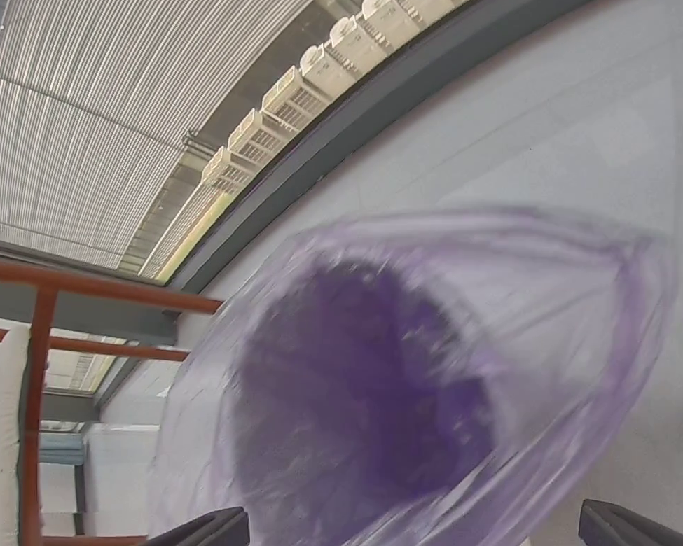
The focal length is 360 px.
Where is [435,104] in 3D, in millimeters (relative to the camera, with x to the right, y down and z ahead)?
(135, -263, 533)

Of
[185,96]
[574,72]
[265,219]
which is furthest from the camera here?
[265,219]

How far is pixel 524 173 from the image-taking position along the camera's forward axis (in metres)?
0.389

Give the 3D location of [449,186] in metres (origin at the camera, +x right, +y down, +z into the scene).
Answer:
(0.138, -0.117, 0.466)

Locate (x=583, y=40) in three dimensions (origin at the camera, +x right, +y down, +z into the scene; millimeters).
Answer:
(295, -321, 374)

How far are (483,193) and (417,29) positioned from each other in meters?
0.314

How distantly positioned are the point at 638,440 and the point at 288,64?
27.43 inches

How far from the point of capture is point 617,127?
318 millimetres

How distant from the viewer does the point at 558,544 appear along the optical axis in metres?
0.244

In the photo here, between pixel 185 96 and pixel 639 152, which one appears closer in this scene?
pixel 639 152

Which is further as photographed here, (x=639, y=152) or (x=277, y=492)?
(x=639, y=152)

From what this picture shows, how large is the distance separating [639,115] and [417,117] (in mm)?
322

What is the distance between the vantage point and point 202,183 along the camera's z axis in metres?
0.784

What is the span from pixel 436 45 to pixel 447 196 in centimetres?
24.9

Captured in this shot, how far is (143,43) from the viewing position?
0.517m

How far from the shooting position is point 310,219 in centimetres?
68.4

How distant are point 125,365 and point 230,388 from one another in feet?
4.717

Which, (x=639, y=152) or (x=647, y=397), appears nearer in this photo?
(x=647, y=397)

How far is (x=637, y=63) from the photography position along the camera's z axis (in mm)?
314

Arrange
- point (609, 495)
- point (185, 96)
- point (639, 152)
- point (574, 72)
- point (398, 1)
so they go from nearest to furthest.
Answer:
point (609, 495), point (639, 152), point (574, 72), point (398, 1), point (185, 96)

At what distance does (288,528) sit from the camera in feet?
0.714

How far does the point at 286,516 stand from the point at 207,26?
2.104ft

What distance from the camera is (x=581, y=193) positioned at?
1.089ft
